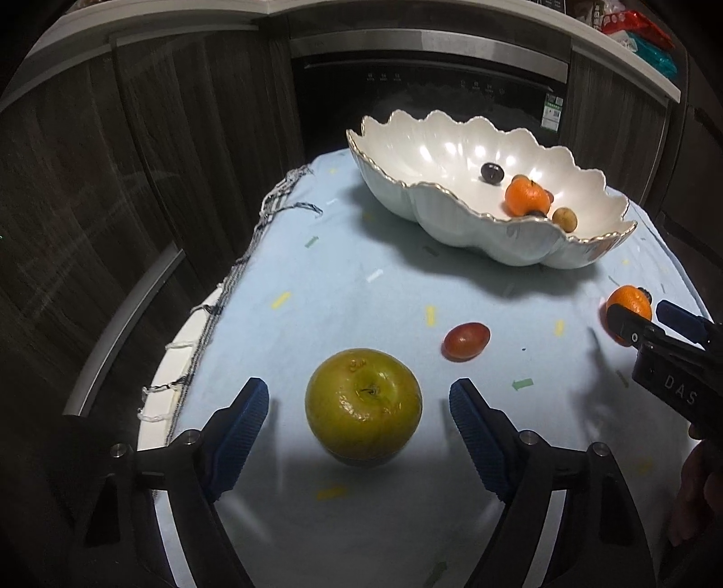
nearer to lens (the surface at column 310, row 286 / the surface at column 390, row 466) = The surface at column 390, row 466.
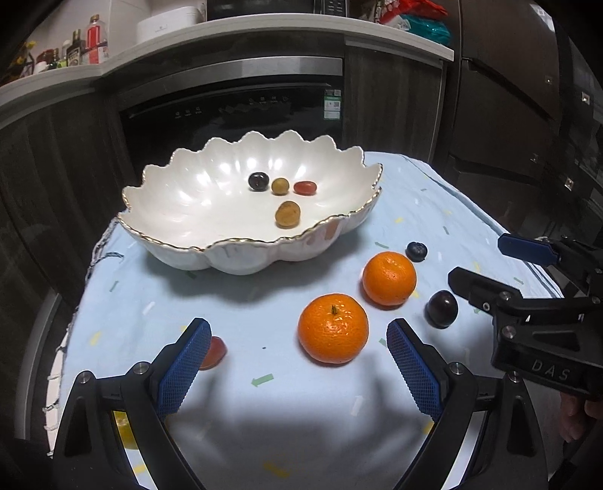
nearer to lens (the surface at column 232, row 364 / the surface at column 249, row 187) = The surface at column 232, row 364.
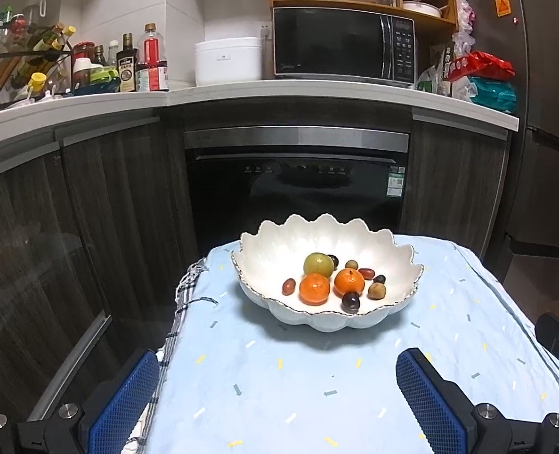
nearer to lens (the surface at column 372, row 400 / the surface at column 113, row 327) = The surface at column 372, row 400.
